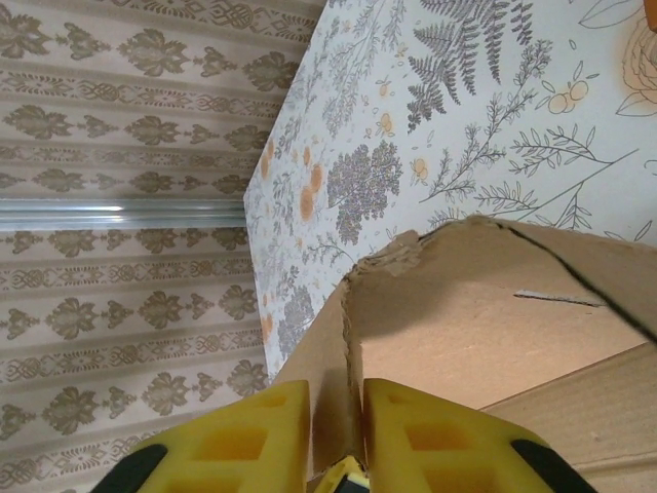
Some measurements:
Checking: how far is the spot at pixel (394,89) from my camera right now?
30.5 centimetres

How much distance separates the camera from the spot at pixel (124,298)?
68.9 centimetres

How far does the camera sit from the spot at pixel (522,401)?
19.8 centimetres

